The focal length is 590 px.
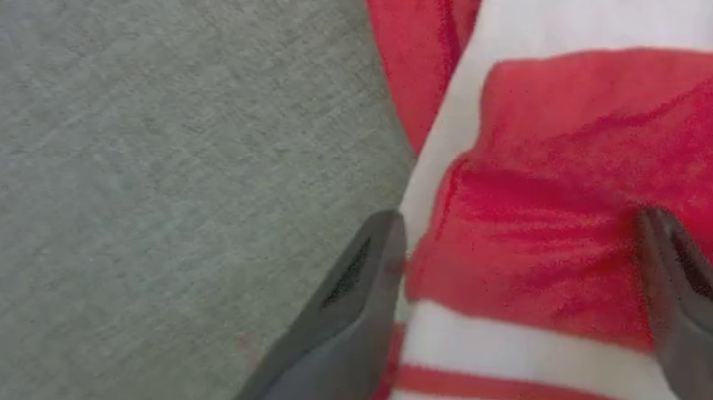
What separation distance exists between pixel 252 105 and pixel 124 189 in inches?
1.23

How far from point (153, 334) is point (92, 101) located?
0.050m

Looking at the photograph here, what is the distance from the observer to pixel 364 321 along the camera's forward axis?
0.083 meters

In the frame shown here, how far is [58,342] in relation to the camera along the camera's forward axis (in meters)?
0.140

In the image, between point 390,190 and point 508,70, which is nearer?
point 508,70

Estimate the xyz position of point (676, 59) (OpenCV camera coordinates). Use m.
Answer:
(0.052, -0.024, 0.088)

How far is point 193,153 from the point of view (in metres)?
0.130

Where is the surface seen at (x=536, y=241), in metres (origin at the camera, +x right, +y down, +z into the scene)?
(0.032, 0.007, 0.102)

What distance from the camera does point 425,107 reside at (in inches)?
4.62

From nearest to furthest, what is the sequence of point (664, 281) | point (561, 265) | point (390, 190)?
point (664, 281) < point (561, 265) < point (390, 190)

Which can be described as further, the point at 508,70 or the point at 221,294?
the point at 221,294

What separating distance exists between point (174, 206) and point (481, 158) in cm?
6.6

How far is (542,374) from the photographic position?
9.9 centimetres

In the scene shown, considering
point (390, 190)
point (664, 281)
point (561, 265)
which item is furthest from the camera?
point (390, 190)

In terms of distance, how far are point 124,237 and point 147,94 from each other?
1.18 inches

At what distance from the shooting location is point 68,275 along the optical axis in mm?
137

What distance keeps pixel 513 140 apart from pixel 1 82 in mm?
103

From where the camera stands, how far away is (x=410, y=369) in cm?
10.4

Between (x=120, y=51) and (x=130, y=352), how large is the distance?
2.47 inches

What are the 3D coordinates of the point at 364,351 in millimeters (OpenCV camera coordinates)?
(1, 21, 84)

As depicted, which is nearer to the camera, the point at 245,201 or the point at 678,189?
the point at 678,189

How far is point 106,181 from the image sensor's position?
5.24 inches

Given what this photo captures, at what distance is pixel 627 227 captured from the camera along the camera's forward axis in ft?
0.325
